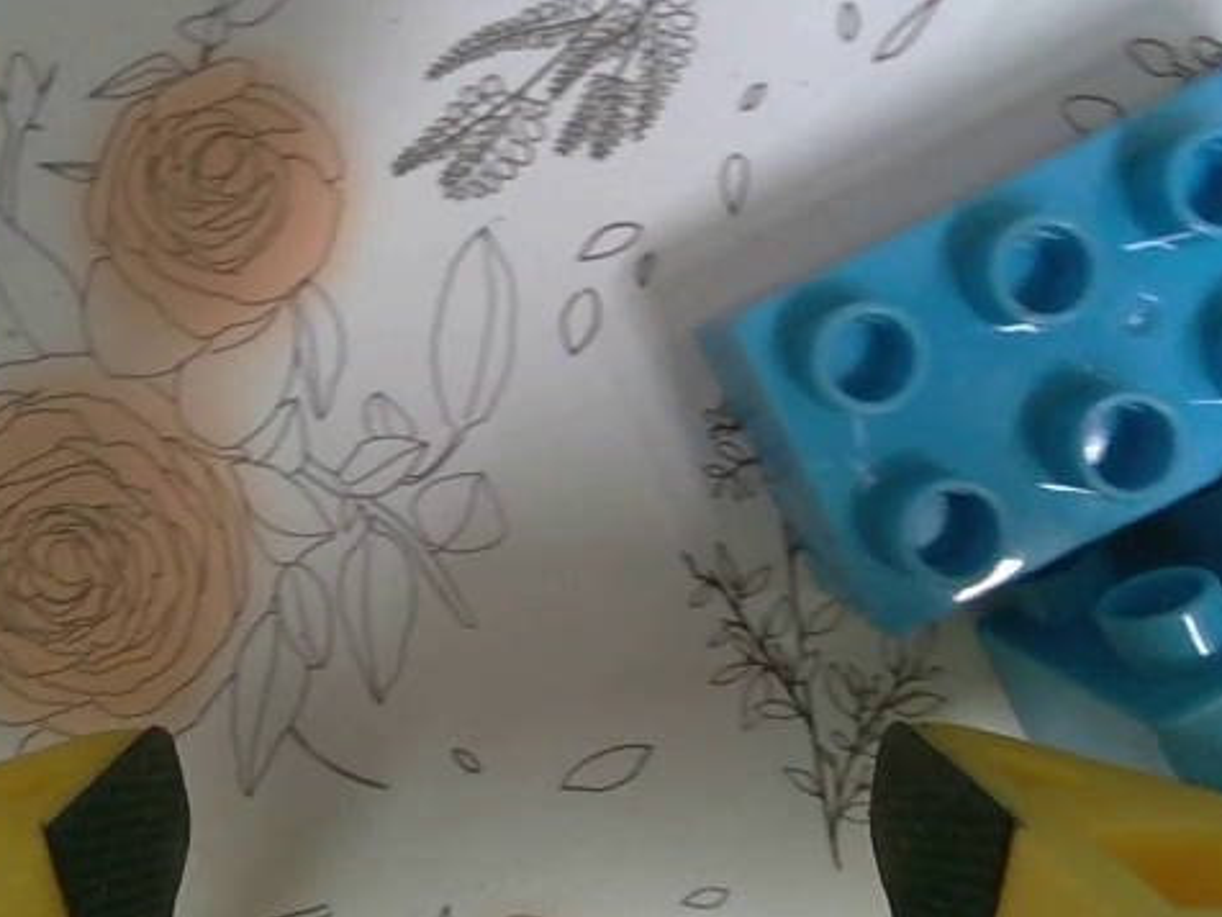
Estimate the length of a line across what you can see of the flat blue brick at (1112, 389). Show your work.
True size ~ 3.0 cm
Edge pixels: (1009, 181), (1169, 503)
Size in the image = sqrt((1169 - 1009)**2 + (503 - 181)**2) = 360 px
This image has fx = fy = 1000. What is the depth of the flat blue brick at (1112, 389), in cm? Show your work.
Distance = focal length * true size / size in the image = 1000 * 3.0 / 360 = 8.3 cm
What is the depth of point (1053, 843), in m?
0.066
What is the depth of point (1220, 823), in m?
0.069
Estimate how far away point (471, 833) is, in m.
0.106
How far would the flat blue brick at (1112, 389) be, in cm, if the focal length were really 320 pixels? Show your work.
Distance = focal length * true size / size in the image = 320 * 3.0 / 360 = 2.7 cm
